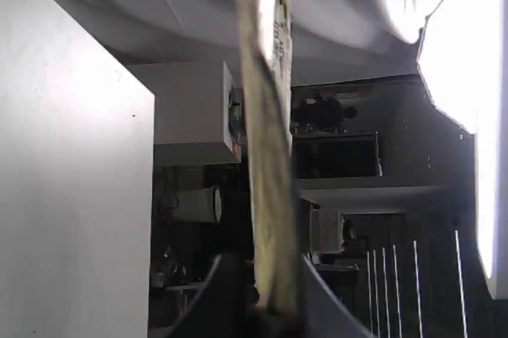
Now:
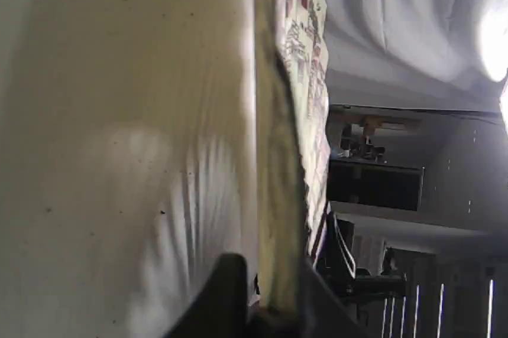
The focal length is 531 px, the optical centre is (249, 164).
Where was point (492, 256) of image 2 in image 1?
[455, 207]
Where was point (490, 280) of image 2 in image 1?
[455, 230]
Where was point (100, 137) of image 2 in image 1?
out of view
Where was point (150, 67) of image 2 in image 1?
out of view
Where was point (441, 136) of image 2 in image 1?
[389, 98]
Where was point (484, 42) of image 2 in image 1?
[389, 6]
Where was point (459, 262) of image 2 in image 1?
[426, 218]
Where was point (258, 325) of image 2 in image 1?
on the gripper
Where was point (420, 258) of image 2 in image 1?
[388, 220]
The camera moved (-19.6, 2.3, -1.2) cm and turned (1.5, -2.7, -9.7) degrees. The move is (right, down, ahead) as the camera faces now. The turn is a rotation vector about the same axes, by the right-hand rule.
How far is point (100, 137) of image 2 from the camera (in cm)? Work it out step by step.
Same point in image 1: out of view, so can't triangulate
Estimated depth ~ 19.9 cm
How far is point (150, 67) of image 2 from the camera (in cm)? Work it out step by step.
Same point in image 1: out of view, so can't triangulate
Estimated depth ~ 23.8 cm
